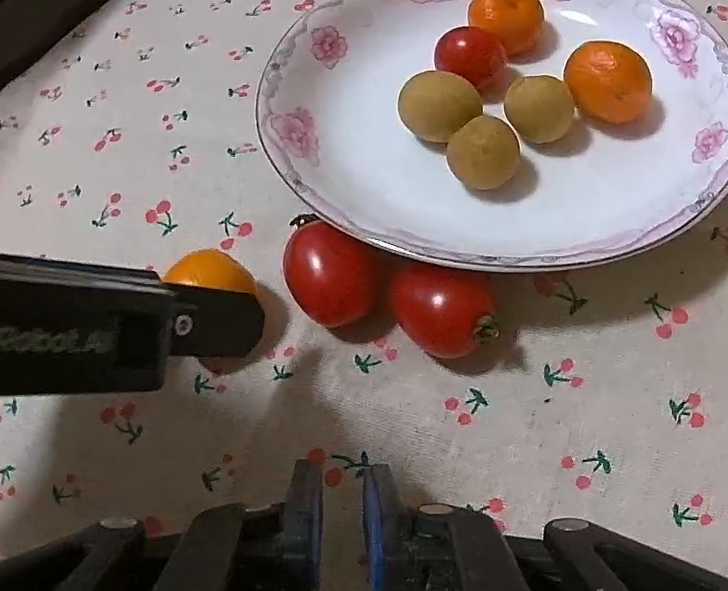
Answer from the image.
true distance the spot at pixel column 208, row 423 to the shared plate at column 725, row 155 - 8 inches
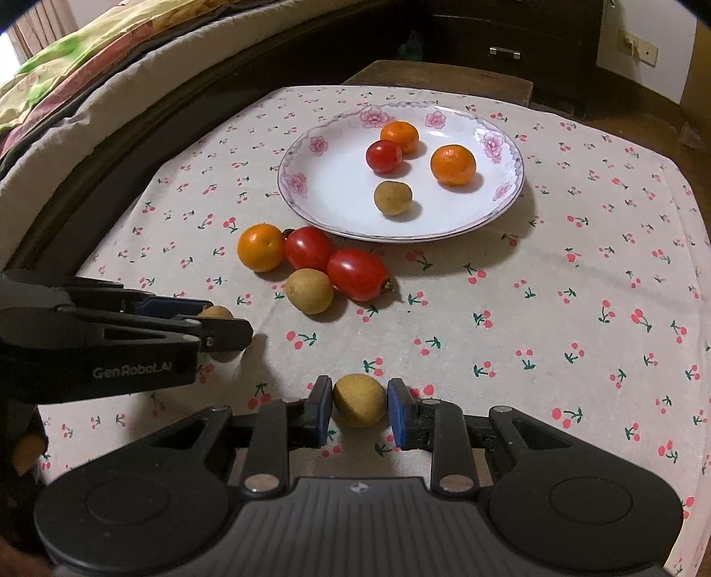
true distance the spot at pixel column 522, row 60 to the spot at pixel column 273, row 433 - 43 inches
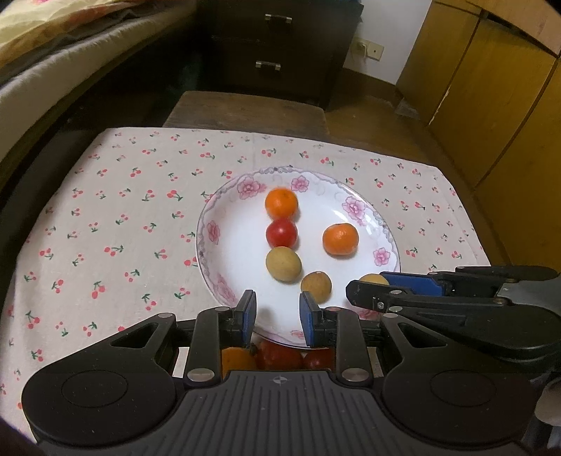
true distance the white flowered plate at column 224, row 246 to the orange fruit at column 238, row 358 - 4 inches
